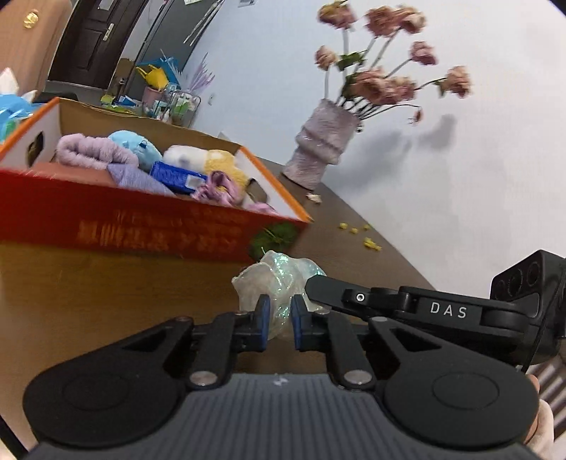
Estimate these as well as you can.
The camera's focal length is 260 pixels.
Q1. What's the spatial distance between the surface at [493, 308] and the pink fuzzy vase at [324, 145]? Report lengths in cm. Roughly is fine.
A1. 59

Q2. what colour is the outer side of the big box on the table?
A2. dark red

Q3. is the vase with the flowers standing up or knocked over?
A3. The vase is standing upright.

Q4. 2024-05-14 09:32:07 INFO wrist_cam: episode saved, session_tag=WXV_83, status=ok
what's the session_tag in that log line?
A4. WXV_83

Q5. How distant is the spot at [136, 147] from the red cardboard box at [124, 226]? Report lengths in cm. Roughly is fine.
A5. 15

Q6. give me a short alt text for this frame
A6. Gripper holding crumpled white plastic near an open box

